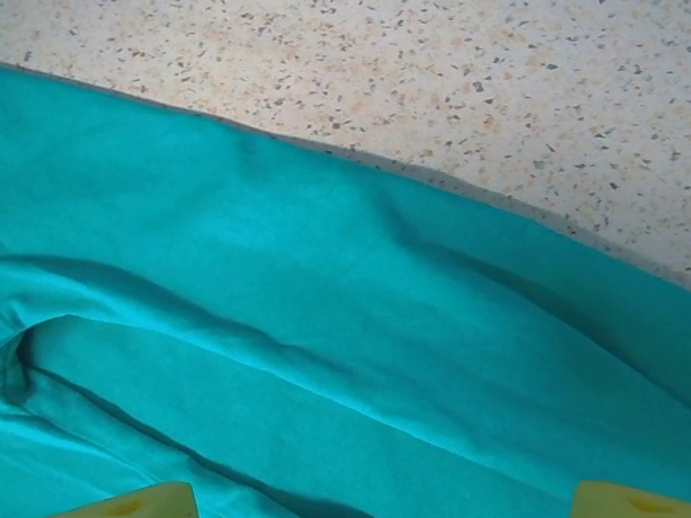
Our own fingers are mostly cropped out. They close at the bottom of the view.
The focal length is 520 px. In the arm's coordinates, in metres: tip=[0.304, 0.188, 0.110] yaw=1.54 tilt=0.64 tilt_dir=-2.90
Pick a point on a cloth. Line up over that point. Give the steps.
Cloth: at (382, 370)
Going straight down, the gripper lands at: (433, 452)
Offset right in the picture ≈ -0.018 m
Offset up in the picture ≈ 0.029 m
Picture right, in the arm's axes = (cos(yaw), sin(yaw)) = (cos(1.54), sin(1.54)) = (0.031, 1.000)
Picture up, in the arm's axes = (-sin(yaw), cos(yaw)) = (-1.000, 0.031)
Move = offset right * picture right + offset up * picture up = -0.018 * (0.031, 1.000) + 0.029 * (-1.000, 0.031) = (-0.030, -0.017) m
Target = tip + move = (0.304, 0.188) + (-0.030, -0.017) = (0.274, 0.171) m
Length of the move = sqrt((-0.030)^2 + (-0.017)^2) = 0.034 m
Already lined up (within 0.02 m)? 0.034 >= 0.02, so no
